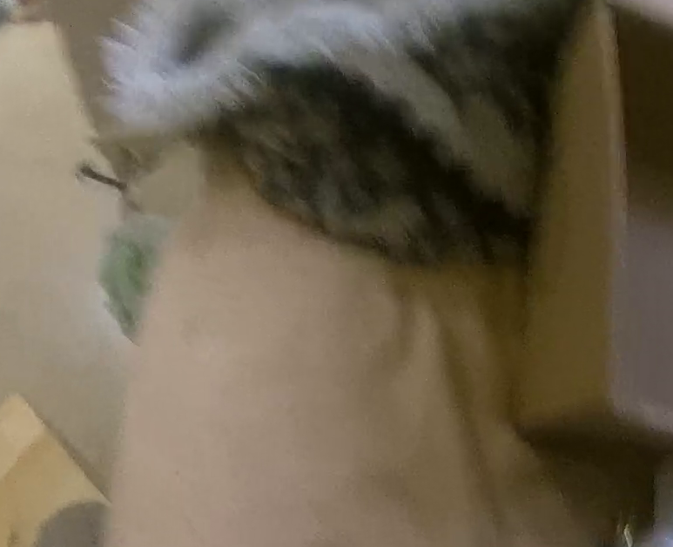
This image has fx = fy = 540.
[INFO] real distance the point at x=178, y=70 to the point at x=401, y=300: 19.8 cm
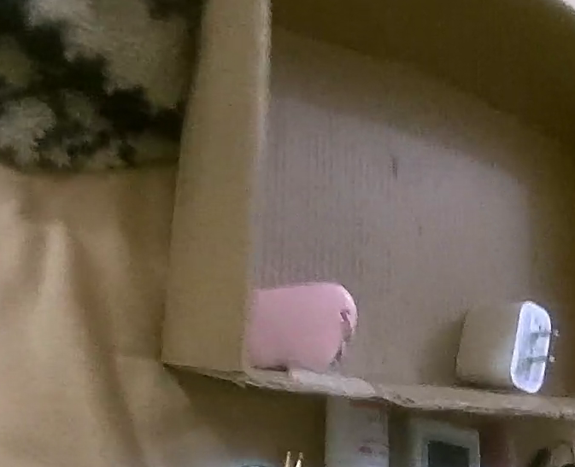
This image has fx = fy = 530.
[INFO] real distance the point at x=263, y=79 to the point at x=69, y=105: 11.6 cm
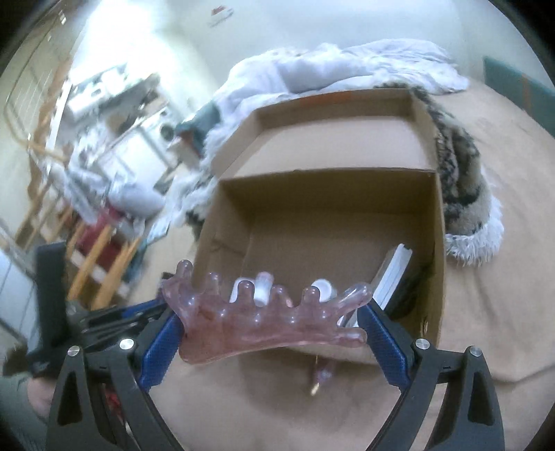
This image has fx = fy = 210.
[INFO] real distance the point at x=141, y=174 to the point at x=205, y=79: 213.0 cm
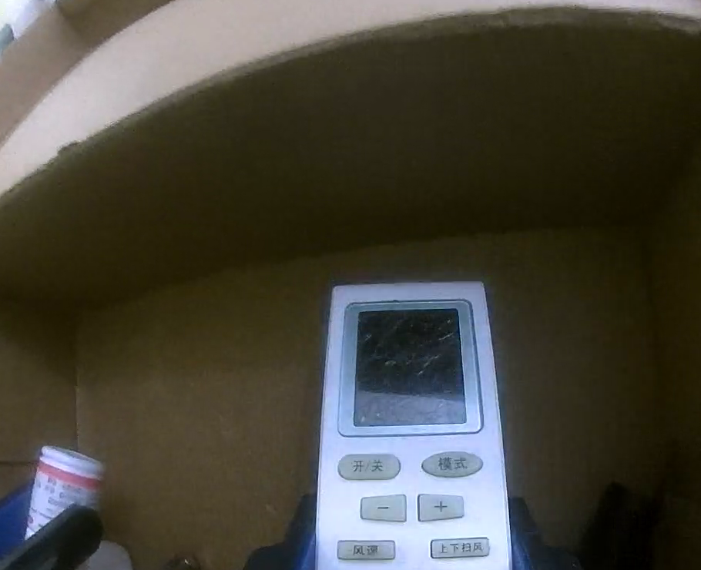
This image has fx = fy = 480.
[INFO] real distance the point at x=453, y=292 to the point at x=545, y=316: 4.8 cm
